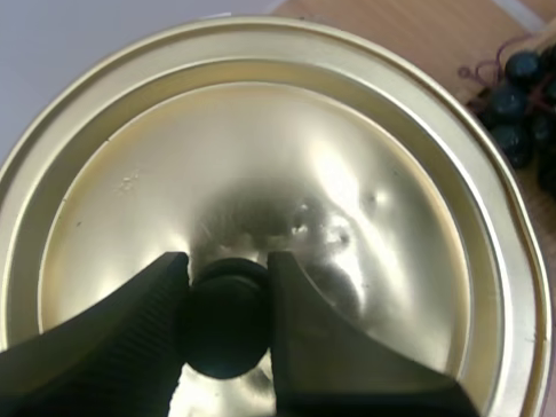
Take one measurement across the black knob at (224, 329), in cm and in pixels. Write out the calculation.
Actual size: about 3.1 cm
Edges: (224, 259), (224, 378)
Apparent size = 378 - 259 = 119 px
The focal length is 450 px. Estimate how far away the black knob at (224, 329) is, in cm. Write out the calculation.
Depth = focal length * actual size / apparent size = 450 * 3.1 / 119 = 11.7 cm
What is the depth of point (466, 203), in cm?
12.9
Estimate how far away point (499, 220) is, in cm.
12.5
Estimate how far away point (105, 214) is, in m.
0.15
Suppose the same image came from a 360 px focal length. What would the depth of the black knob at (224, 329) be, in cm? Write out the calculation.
Depth = focal length * actual size / apparent size = 360 * 3.1 / 119 = 9.4 cm
